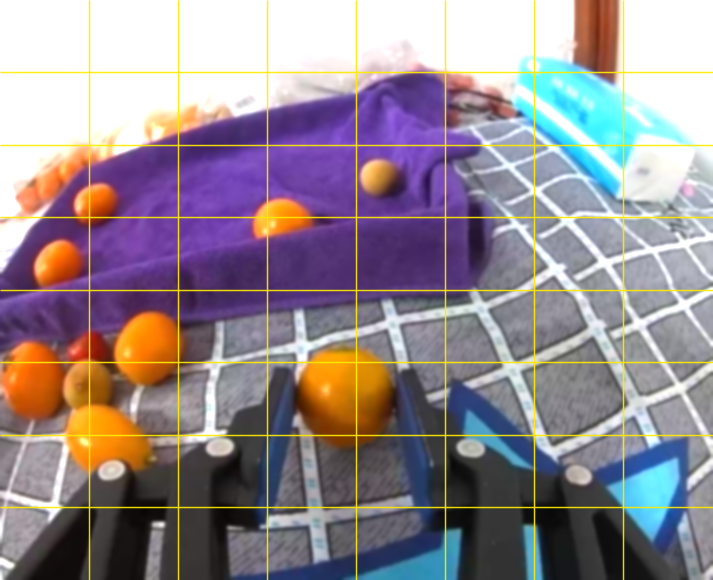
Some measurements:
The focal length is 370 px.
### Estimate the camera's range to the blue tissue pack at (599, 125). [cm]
19.5

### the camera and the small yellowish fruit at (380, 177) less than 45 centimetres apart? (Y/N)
Y

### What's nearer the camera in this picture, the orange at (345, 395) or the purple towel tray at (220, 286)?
orange

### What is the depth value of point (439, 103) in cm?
29.9

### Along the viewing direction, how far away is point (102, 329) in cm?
17.0

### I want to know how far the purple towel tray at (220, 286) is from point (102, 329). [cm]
8.4

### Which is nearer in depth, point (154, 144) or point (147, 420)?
point (147, 420)

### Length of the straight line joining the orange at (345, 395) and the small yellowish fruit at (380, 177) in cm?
15.3

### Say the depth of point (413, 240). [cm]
15.8

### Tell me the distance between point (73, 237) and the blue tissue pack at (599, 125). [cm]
43.3

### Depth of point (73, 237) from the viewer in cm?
25.1

